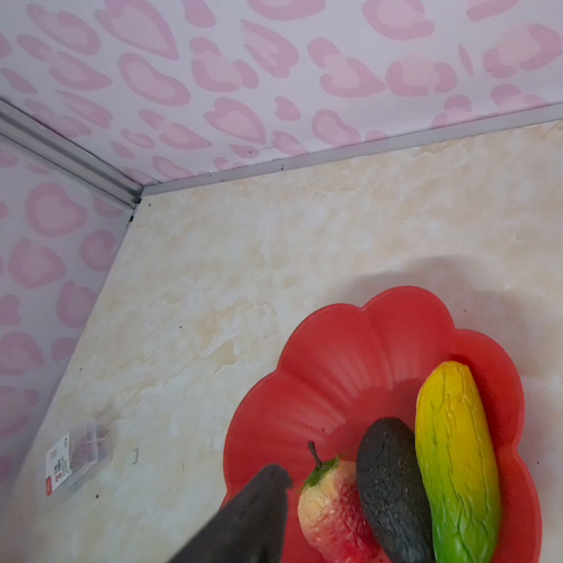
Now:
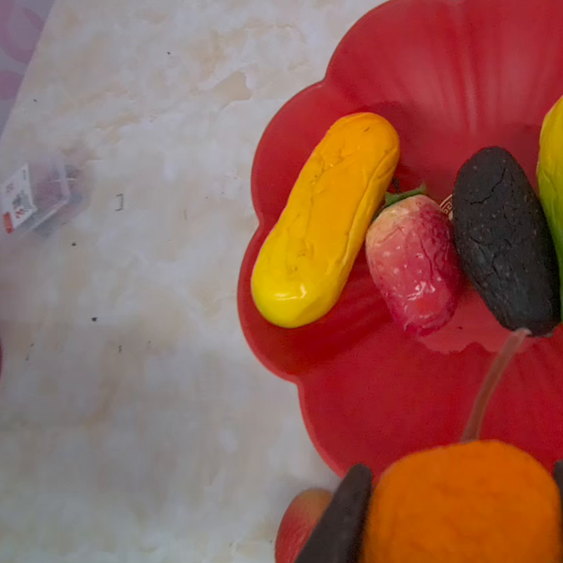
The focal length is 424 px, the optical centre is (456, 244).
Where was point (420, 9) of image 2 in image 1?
[341, 315]
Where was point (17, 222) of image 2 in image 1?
[56, 485]
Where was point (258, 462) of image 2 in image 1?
out of view
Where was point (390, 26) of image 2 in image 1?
[321, 326]
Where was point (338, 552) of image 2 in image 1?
on the gripper
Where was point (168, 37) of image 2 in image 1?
[181, 314]
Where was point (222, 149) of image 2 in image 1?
[213, 407]
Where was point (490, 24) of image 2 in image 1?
[386, 320]
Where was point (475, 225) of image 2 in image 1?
[371, 488]
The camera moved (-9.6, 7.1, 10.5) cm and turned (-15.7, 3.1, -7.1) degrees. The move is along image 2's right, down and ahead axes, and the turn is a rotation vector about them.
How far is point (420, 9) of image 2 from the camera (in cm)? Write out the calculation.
Same point in image 1: (341, 315)
Lens distortion: small, but non-square pixels can throw off triangulation
Depth by eye ≈ 24.3 cm
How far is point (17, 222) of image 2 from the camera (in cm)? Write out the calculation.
Same point in image 1: (56, 485)
Lens distortion: small, but non-square pixels can throw off triangulation
Depth by eye ≈ 33.4 cm
